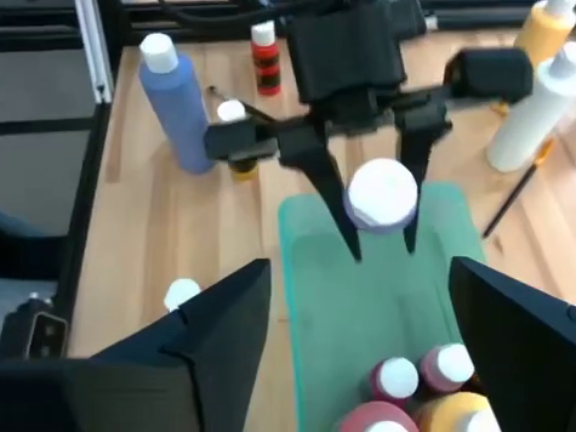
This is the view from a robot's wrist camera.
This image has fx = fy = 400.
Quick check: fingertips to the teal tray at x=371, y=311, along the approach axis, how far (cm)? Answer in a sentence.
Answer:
The fingertips would draw even with the teal tray at x=371, y=311 after a forward move of 24 cm.
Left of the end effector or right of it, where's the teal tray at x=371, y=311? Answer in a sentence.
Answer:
With the gripper as reference, the teal tray at x=371, y=311 sits to the right.
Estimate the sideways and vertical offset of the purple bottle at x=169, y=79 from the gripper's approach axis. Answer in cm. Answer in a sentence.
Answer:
The alignment correction needed for the purple bottle at x=169, y=79 in gripper coordinates is 16 cm left and 4 cm up.
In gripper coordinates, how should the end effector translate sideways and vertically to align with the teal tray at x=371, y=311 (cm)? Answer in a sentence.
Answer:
The in-plane displacement from the gripper axis to the teal tray at x=371, y=311 amounts to 3 cm right and 18 cm down.
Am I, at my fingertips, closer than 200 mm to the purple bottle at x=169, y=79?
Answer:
No
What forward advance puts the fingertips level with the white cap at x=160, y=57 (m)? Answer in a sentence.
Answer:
The forward distance from the fingertips along the gripper's axis to the white cap at x=160, y=57 is 0.27 m.
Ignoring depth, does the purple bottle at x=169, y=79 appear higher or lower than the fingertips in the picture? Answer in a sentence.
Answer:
The purple bottle at x=169, y=79 is higher in the picture.
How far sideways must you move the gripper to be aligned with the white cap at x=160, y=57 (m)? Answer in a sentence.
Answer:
With respect to the gripper tips, the lateral displacement of the white cap at x=160, y=57 is 0.16 m left.
